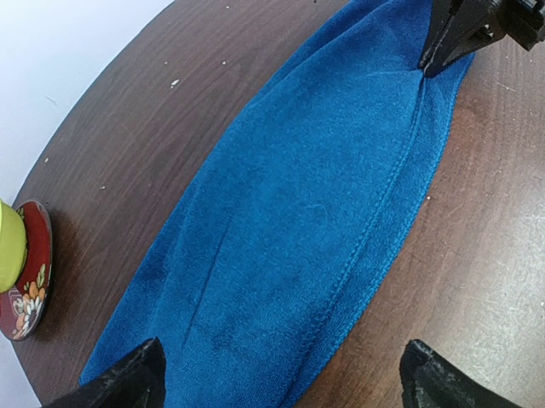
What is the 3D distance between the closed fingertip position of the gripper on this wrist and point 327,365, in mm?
68

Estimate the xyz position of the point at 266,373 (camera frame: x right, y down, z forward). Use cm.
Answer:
(-0.8, 9.3, 14.7)

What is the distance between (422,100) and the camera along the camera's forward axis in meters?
0.18

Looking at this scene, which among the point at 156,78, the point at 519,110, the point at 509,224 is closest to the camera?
the point at 509,224

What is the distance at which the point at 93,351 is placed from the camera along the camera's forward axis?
0.552 feet

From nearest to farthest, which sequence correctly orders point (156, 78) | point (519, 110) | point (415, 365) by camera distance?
point (415, 365) < point (519, 110) < point (156, 78)

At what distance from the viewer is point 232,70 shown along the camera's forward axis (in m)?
0.24

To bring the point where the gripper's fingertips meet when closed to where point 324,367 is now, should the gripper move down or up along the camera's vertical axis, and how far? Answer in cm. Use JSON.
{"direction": "down", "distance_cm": 3.5}

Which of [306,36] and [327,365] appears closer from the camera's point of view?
[327,365]

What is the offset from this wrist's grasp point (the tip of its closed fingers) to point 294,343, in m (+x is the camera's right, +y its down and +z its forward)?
(0.007, 0.021, 0.057)

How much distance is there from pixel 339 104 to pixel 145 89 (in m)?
0.21

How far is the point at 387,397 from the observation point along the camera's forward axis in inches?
5.16

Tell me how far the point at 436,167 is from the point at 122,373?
7.67 inches

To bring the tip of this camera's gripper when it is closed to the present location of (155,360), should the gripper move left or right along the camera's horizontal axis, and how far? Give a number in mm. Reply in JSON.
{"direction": "left", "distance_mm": 46}

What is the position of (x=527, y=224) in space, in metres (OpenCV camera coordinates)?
(0.162, 0.008, 0.140)

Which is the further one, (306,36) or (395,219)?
(306,36)

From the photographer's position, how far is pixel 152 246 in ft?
0.62

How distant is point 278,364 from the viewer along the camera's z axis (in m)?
0.15

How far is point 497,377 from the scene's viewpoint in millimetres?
116

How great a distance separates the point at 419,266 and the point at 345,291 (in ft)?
0.15

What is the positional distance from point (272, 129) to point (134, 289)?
5.92 inches

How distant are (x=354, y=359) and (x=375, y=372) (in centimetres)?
1.5

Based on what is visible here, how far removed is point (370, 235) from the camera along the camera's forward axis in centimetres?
16.0

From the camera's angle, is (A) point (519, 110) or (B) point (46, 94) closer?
(A) point (519, 110)

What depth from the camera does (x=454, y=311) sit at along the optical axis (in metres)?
0.14

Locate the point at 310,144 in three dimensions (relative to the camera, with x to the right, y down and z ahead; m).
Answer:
(0.021, -0.046, 0.189)

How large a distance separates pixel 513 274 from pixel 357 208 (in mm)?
111
